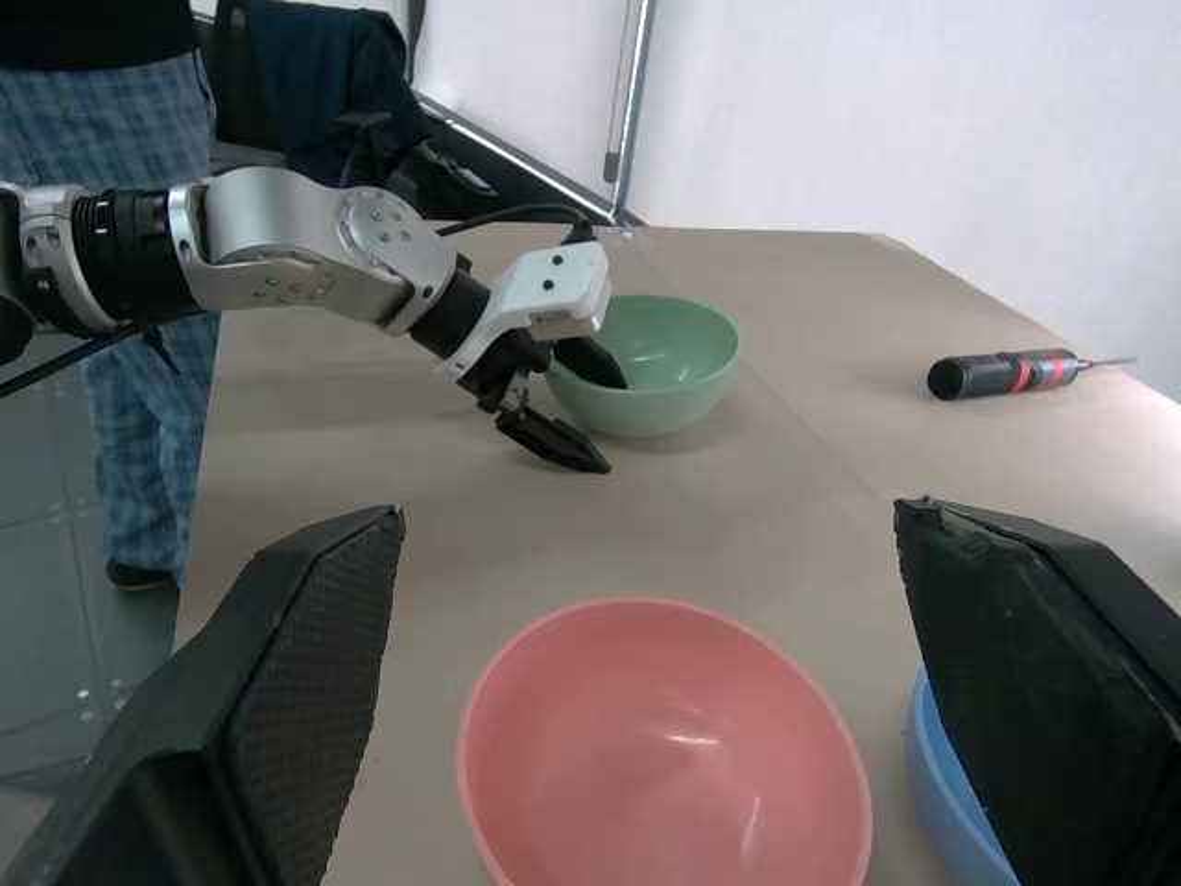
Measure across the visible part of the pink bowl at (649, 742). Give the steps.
Real size ≈ 13.7 cm
Edge pixels: (460, 742), (853, 742)
Apparent size = 853 - 460 = 393 px
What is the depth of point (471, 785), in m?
0.231
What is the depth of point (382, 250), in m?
0.358
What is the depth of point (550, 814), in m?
0.264
